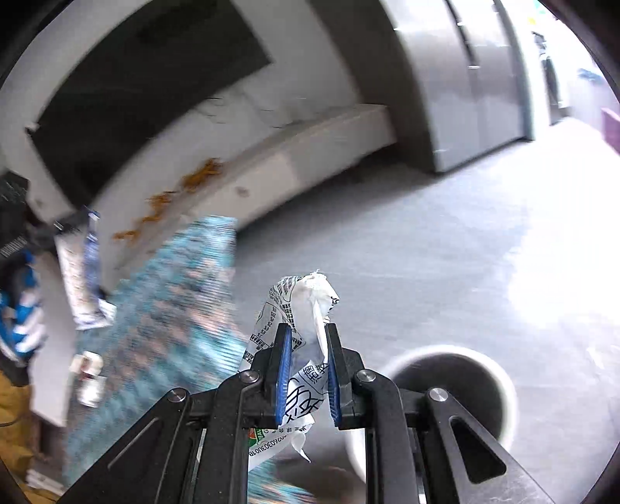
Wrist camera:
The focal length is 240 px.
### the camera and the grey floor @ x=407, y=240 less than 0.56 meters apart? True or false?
false

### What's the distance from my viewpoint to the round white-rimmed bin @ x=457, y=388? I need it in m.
0.337 meters

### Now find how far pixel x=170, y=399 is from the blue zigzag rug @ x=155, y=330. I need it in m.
0.318 meters

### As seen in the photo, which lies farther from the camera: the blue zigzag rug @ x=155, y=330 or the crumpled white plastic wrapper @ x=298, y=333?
the blue zigzag rug

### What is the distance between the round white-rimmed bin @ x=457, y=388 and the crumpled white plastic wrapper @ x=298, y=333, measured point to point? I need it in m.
0.408 meters

